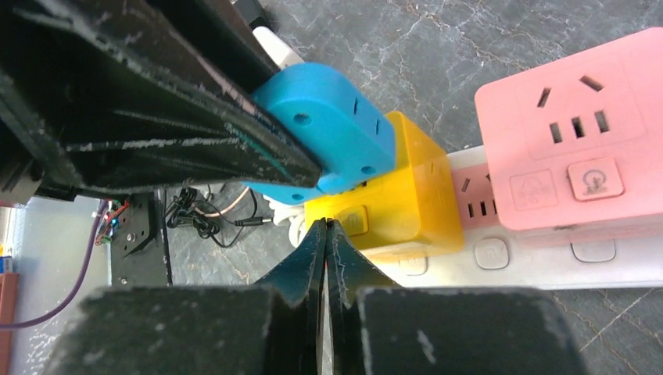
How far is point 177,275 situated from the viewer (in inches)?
14.37

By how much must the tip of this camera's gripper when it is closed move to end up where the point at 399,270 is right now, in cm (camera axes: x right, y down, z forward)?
(4.2, 3.1, 4.5)

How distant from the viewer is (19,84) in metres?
0.075

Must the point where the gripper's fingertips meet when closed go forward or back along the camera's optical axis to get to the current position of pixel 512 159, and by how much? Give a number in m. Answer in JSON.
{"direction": "back", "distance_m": 0.029}

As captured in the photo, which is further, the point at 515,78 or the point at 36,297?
the point at 36,297

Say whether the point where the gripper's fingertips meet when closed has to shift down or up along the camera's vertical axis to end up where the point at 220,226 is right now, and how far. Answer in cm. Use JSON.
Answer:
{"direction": "down", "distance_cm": 2.2}

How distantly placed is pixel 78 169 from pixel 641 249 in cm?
21.2

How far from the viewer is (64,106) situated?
89mm

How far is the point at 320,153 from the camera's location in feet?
0.403

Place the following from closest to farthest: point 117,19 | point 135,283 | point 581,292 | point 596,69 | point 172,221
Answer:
point 117,19 → point 596,69 → point 581,292 → point 172,221 → point 135,283

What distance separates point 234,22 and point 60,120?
56 mm

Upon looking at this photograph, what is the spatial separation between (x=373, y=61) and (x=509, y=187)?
193 mm

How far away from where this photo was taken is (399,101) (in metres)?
0.256

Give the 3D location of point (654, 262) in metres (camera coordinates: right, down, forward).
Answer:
(0.131, 0.030, 0.136)

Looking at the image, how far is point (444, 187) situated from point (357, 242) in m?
0.056

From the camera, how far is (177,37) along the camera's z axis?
0.083 m

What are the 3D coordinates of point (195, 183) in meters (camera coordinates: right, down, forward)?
(-0.049, -0.002, 0.123)

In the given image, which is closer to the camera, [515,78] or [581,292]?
[515,78]

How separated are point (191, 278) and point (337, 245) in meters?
0.293

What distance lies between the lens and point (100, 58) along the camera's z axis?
8.6 cm

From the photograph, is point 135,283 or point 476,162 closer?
point 476,162

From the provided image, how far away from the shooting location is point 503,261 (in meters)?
0.165

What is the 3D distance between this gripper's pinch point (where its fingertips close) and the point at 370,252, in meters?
0.023

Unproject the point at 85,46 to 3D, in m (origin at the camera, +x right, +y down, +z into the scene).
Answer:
(-0.061, -0.035, 0.083)

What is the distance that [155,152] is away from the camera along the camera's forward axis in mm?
117

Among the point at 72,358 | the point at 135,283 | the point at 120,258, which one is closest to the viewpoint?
the point at 72,358

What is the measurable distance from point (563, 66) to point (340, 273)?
0.107m
